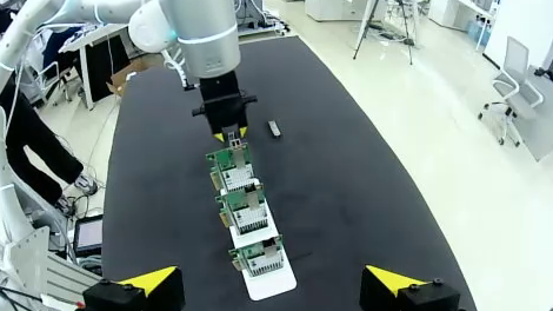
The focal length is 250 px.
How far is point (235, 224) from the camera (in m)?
0.38
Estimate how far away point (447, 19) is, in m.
3.02
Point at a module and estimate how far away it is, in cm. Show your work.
Position in the image: (230, 163)
Opposite edges: (211, 170), (250, 160)
Size in the image = √((250 - 211)² + (170 - 160)²) = 40 px
Real size ≈ 6.3 cm
Depth = focal length × real size / size in the image = 250 × 6.3 / 40 = 39.4 cm
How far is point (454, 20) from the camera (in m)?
3.04
